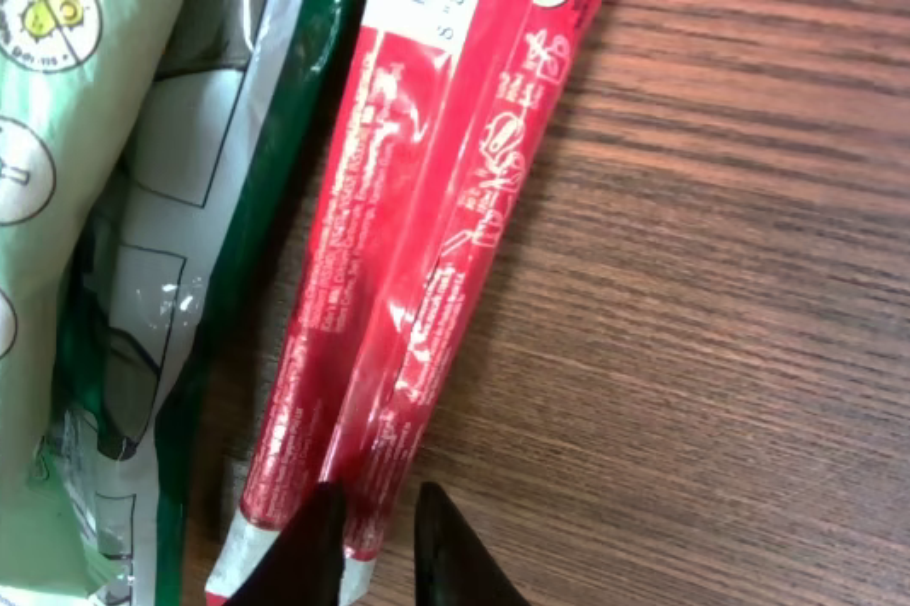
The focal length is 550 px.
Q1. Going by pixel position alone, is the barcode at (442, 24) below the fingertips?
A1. No.

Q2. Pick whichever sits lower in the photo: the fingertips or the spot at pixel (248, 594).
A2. The spot at pixel (248, 594) is lower in the photo.

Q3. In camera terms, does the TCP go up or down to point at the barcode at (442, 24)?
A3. Go up to aim at the barcode at (442, 24).

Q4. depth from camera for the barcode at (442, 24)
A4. I'd estimate 2.8 inches.

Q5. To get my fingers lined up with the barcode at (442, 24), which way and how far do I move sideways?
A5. Something like 0.3 inches right.

